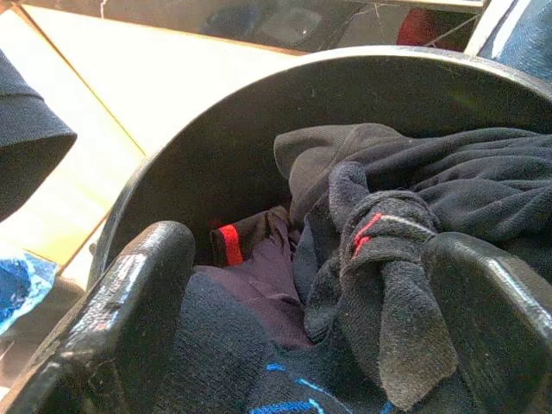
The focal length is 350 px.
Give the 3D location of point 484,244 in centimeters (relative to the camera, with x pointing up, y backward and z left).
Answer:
(-0.9, -8.7, -5.1)

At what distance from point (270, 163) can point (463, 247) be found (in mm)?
240

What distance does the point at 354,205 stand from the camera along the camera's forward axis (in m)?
0.176

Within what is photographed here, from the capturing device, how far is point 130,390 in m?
0.063

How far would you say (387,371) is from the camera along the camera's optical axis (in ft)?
0.393

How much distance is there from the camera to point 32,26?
0.845 metres

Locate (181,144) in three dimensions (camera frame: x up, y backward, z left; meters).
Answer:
(0.046, -0.258, 0.072)

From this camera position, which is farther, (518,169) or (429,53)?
(429,53)

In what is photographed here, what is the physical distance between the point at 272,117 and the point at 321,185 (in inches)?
2.73

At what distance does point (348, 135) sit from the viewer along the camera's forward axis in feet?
0.881

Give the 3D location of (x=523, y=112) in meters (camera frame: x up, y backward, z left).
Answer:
(0.056, -0.204, -0.144)

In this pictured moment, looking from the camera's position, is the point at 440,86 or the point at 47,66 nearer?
the point at 440,86

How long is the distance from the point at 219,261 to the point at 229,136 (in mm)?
108

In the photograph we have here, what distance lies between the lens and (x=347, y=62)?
242 mm

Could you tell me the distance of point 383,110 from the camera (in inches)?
10.21

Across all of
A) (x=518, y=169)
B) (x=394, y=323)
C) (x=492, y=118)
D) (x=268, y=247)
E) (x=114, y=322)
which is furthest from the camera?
(x=268, y=247)

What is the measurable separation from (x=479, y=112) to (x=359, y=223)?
0.132 m

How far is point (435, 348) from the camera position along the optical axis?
11.0cm

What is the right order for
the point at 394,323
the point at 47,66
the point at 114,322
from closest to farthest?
1. the point at 114,322
2. the point at 394,323
3. the point at 47,66

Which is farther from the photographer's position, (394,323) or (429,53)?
(429,53)

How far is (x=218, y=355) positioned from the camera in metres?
0.125

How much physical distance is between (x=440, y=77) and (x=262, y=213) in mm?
184

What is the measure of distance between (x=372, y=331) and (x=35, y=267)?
3.251ft
